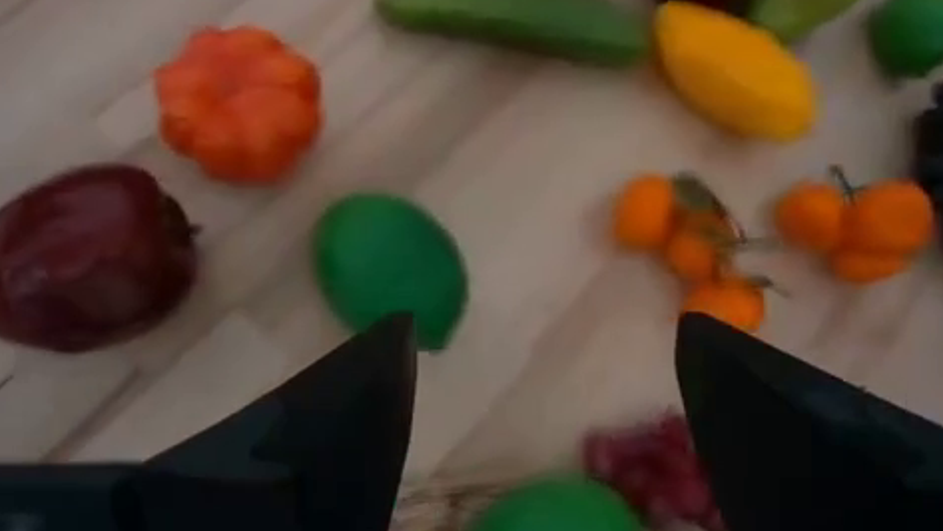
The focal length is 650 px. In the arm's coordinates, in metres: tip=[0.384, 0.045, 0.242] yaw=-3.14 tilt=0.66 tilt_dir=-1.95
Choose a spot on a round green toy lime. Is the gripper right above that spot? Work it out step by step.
Round green toy lime: at (387, 258)
Where the gripper would land: (387, 388)
Offset right in the picture ≈ -0.010 m
Offset up in the picture ≈ 0.056 m
Picture right, in the arm's axes = (cos(yaw), sin(yaw)) = (cos(-3.14), sin(-3.14)) = (-1.000, -0.002)
Picture up, in the arm's axes = (-sin(yaw), cos(yaw)) = (0.002, -1.000)
Move = offset right × picture right + offset up × picture up = -0.010 × (-1.000, -0.002) + 0.056 × (0.002, -1.000) = (0.010, -0.056) m
New position = tip + move = (0.384, 0.045) + (0.010, -0.056) = (0.394, -0.011) m
Distance to move = √(0.010² + (-0.056)²) = 0.057 m
Lined up (within 0.02 m)? 0.057 ≥ 0.02, so no
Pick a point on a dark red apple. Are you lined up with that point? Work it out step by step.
Dark red apple: at (78, 272)
Where the gripper would land: (387, 388)
Offset right in the picture ≈ -0.132 m
Offset up in the picture ≈ 0.041 m
Picture right, in the arm's axes = (cos(yaw), sin(yaw)) = (cos(-3.14), sin(-3.14)) = (-1.000, -0.002)
Picture up, in the arm's axes = (-sin(yaw), cos(yaw)) = (0.002, -1.000)
Move = offset right × picture right + offset up × picture up = -0.132 × (-1.000, -0.002) + 0.041 × (0.002, -1.000) = (0.132, -0.041) m
New position = tip + move = (0.384, 0.045) + (0.132, -0.041) = (0.516, 0.004) m
Distance to move = √(0.132² + (-0.041)²) = 0.138 m
Lined up (within 0.02 m)? 0.138 ≥ 0.02, so no
